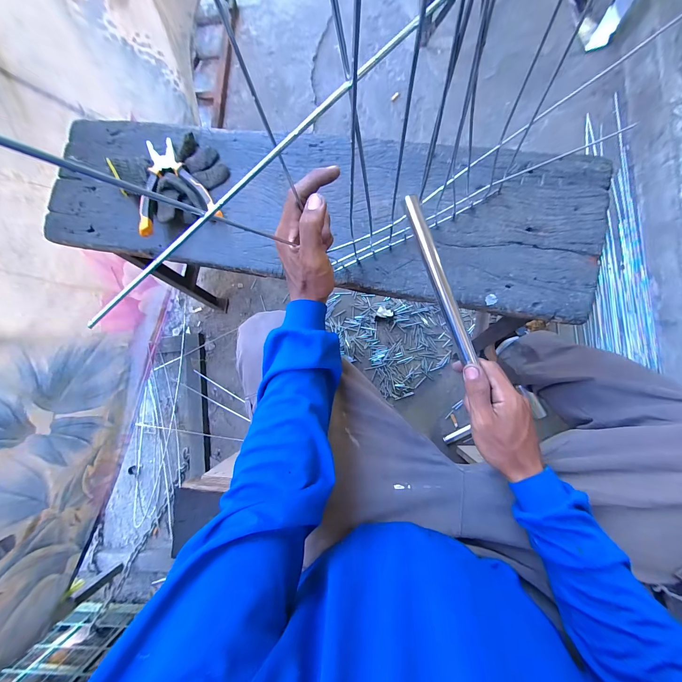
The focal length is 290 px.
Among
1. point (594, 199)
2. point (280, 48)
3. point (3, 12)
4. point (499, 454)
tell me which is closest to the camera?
point (499, 454)

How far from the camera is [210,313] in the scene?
0.939m

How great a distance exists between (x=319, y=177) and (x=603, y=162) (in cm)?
43.4

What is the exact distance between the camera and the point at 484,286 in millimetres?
424

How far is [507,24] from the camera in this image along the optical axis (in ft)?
2.897

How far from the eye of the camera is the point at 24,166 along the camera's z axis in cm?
62.8

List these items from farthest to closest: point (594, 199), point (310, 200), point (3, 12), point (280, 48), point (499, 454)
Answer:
point (280, 48)
point (3, 12)
point (594, 199)
point (499, 454)
point (310, 200)

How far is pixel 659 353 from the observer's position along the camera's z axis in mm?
725

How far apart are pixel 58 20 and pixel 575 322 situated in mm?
1184

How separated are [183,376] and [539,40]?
1.469 m

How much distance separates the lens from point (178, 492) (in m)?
0.580

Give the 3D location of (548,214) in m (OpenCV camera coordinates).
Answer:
(0.302, -0.184, 0.418)

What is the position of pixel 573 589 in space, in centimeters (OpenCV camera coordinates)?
(21.7, 23.2, 26.8)

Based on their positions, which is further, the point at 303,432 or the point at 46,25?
the point at 46,25

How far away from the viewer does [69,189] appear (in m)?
0.543

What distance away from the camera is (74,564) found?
717mm

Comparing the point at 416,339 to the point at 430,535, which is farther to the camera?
the point at 416,339

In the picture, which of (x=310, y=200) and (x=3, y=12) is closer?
(x=310, y=200)

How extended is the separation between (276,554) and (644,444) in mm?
444

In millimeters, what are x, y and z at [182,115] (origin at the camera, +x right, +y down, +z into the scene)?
(-476, -674, 858)

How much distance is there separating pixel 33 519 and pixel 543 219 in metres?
1.145

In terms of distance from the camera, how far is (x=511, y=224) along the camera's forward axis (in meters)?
0.427

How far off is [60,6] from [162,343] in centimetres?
79.1
